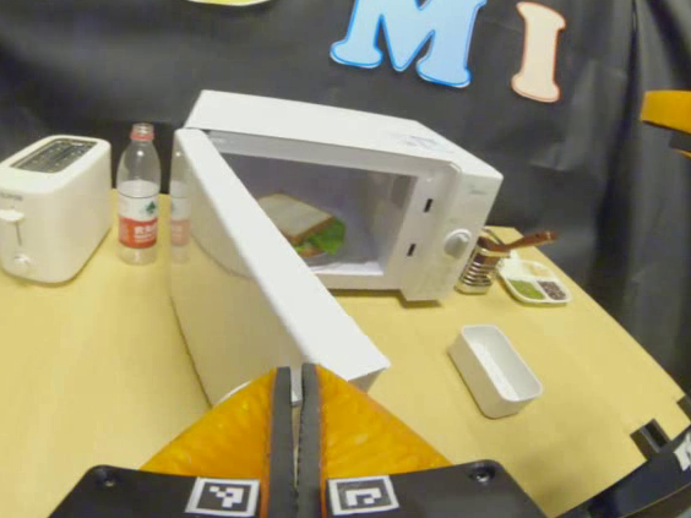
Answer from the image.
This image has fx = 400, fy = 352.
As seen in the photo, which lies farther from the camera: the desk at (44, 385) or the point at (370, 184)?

point at (370, 184)

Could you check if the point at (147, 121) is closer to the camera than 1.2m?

yes

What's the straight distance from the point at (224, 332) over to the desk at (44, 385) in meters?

0.278

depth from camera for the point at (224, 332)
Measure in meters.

0.252

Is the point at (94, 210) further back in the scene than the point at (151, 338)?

yes

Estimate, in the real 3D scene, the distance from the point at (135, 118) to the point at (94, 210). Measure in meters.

0.264

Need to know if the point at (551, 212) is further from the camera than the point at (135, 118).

yes

